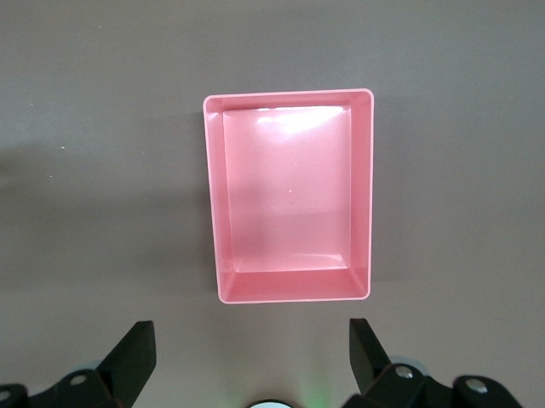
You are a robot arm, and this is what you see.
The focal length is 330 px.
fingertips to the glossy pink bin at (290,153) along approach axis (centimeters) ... 42.4
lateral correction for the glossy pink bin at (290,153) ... right
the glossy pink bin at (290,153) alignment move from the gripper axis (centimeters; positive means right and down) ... (4.3, -10.2)
